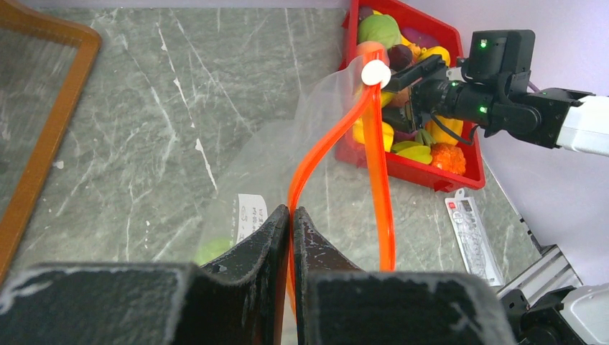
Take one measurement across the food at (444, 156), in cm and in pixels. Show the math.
Actual size: about 7.0 cm
Edges: (431, 152), (465, 163)
Apparent size = sqrt((465 - 431)^2 + (163 - 152)^2) = 36 px
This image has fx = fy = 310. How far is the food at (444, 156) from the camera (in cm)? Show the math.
Depth = focal length * actual size / apparent size = 310 * 7.0 / 36 = 60.3 cm
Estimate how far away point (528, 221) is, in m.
0.722
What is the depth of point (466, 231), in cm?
60.5
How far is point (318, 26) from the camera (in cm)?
68.9
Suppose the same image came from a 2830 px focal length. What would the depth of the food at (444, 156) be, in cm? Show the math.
Depth = focal length * actual size / apparent size = 2830 * 7.0 / 36 = 550.3 cm
